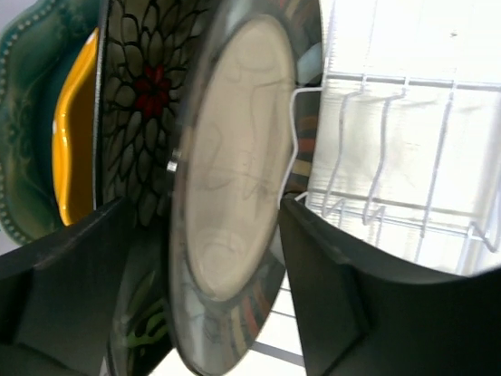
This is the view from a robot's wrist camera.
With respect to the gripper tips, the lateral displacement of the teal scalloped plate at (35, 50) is 84mm left.
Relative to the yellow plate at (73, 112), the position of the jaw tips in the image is lower.
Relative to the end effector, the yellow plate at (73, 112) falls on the left.
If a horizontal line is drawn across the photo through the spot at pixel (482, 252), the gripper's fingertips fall above it.
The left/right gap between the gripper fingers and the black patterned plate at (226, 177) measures 9mm right.
